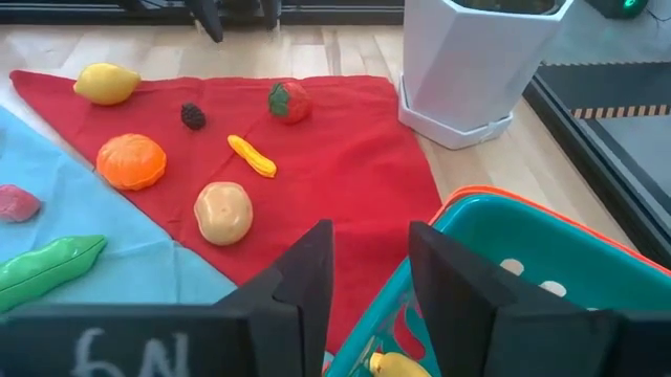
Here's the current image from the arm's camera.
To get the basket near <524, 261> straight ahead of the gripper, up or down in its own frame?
Down.
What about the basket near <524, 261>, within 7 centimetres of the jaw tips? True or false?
False.
